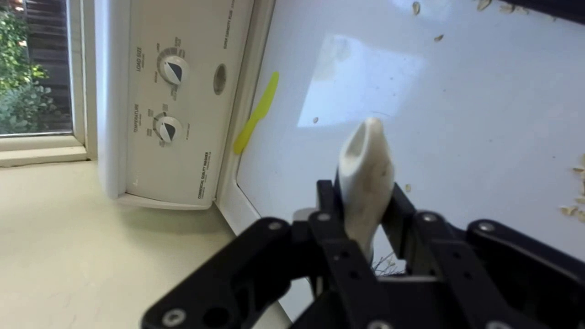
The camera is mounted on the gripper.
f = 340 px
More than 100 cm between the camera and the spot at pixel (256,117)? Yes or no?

no

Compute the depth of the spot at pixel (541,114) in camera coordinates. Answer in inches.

approx. 8.6 in

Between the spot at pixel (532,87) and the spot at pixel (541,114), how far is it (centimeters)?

approx. 1.9 cm

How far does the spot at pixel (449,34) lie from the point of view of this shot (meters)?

approx. 0.260 m

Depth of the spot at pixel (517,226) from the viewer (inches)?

approx. 9.3 in

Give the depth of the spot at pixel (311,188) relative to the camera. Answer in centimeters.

approx. 40.8 cm

